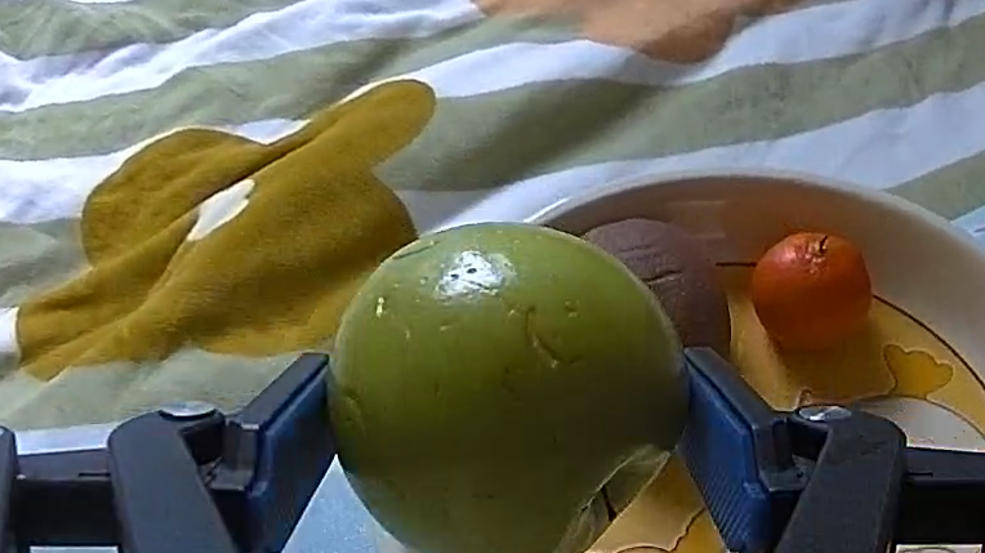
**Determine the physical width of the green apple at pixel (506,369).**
Probably around 46mm.

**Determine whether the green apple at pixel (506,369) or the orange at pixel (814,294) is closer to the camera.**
Pretty sure it's the green apple.

